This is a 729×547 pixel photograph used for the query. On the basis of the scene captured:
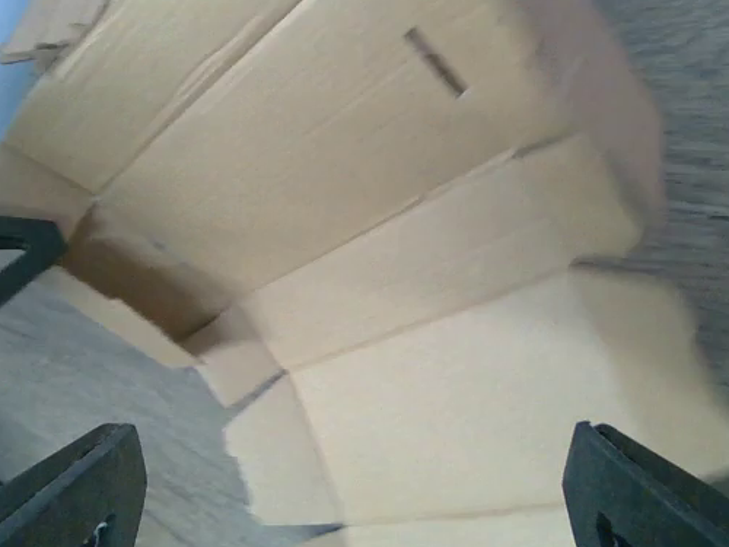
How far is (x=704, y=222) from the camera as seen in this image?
273 millimetres

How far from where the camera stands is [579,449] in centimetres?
9.3

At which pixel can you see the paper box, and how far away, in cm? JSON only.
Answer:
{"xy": [363, 194], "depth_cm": 24.3}

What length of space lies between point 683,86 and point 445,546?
26.1 centimetres

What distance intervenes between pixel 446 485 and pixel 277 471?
10.8 centimetres

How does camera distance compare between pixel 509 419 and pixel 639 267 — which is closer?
pixel 509 419

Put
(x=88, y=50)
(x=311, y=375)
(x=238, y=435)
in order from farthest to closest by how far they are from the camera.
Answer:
(x=238, y=435) → (x=311, y=375) → (x=88, y=50)

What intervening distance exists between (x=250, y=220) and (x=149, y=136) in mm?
59

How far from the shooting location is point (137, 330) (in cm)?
30.2

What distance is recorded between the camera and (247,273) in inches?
11.88

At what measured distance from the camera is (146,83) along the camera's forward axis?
0.215 m

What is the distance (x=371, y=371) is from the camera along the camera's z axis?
0.983 ft

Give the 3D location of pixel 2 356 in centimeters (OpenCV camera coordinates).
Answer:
(-34.3, 7.9, 52.5)

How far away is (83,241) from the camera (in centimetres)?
27.7

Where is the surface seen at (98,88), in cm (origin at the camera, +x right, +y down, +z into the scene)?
(-10.6, -7.4, 21.9)

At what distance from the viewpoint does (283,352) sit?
1.078 ft

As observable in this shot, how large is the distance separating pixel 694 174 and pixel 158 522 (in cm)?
39.0

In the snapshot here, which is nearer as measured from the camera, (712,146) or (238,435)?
(712,146)
